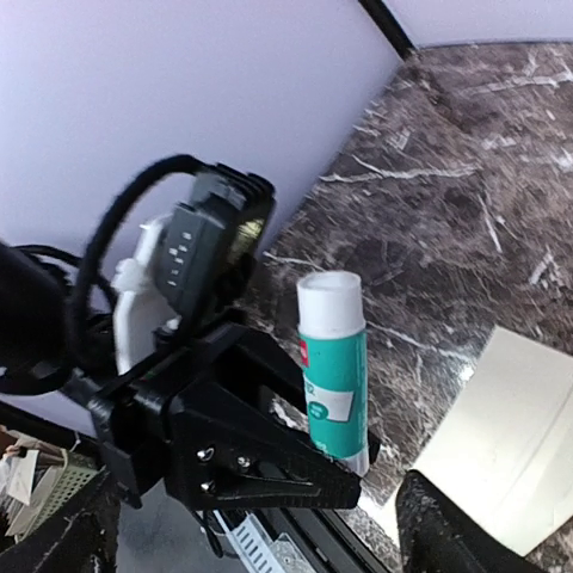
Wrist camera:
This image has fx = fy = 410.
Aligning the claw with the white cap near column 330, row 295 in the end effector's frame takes 2.2 cm to the right and 3.1 cm up.
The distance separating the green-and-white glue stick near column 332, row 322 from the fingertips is 5.8 cm.
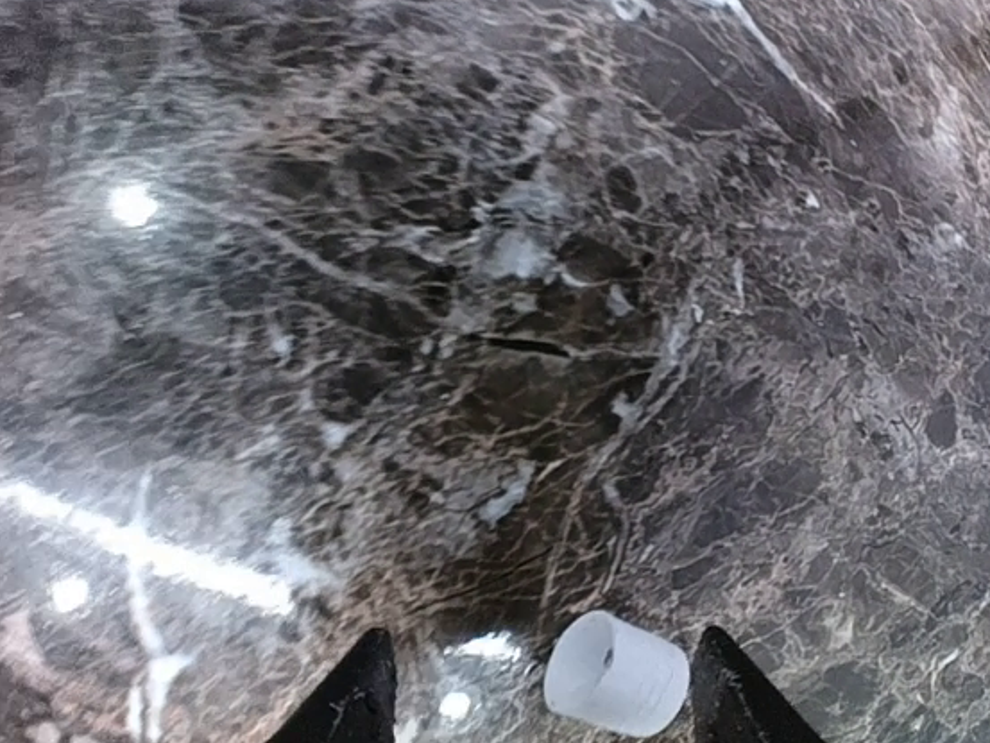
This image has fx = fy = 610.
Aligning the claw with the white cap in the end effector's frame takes 1.4 cm to the right and 1.7 cm down.
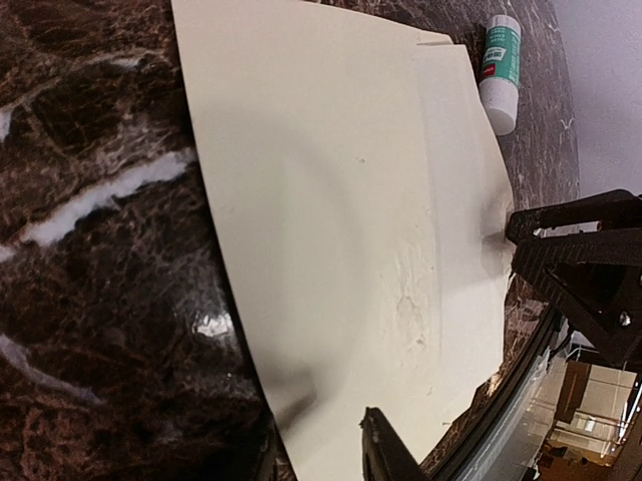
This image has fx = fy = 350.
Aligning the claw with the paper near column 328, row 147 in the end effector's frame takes 0.2 cm to the right and 7.2 cm up.
